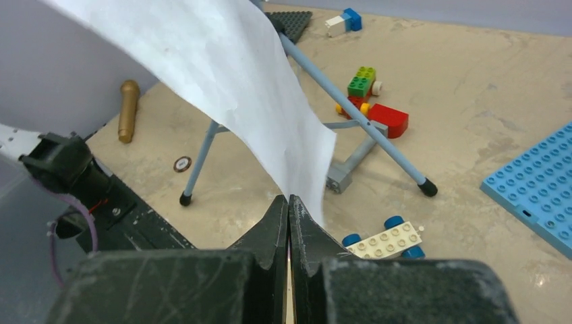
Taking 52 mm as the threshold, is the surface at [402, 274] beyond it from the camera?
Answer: nope
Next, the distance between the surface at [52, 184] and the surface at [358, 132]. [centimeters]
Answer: about 53.3 cm
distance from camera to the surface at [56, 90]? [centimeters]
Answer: about 70.7 cm
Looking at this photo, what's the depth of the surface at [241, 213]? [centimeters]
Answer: about 49.1 cm
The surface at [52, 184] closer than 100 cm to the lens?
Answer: yep
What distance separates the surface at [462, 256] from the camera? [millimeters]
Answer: about 368 mm
